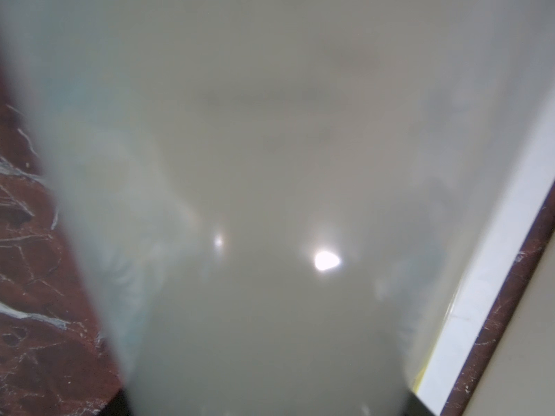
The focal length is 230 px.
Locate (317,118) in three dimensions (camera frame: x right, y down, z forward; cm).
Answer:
(2.0, -4.2, 11.8)

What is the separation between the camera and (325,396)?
0.208 feet

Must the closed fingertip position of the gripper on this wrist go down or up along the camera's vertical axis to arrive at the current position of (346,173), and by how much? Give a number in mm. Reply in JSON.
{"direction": "up", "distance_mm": 68}

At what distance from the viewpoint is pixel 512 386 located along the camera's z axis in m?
0.177

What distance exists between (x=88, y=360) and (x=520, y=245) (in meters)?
0.313

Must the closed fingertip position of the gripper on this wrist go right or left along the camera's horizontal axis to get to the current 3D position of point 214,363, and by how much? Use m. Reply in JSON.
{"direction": "left", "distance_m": 0.043}

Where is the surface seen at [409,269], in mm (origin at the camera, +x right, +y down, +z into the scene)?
(85, 37, 157)

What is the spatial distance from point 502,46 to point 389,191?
0.076 meters

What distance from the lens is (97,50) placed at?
99 mm

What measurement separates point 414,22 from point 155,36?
0.114 metres

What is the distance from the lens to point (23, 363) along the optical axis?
0.555ft

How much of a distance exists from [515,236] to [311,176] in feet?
0.442

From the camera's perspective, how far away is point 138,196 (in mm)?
126

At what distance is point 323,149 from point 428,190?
65 millimetres

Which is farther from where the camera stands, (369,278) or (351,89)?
(369,278)

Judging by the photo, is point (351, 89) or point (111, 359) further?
point (111, 359)

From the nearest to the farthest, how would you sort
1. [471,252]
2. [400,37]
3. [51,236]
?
[400,37] < [51,236] < [471,252]

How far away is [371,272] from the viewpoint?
6.12 inches

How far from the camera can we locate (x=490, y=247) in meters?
0.156

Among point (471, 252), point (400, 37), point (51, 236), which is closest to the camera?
point (400, 37)

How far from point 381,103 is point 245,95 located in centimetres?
6.7

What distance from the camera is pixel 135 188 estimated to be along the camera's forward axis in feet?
0.408

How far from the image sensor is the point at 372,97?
0.116 meters

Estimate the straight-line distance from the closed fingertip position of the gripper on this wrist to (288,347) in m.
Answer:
0.094

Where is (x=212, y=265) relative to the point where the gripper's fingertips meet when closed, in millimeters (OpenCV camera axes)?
(-35, -16, 50)

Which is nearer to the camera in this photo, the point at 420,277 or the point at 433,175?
the point at 433,175

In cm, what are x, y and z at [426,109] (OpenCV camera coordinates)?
(7.4, -4.6, 12.1)
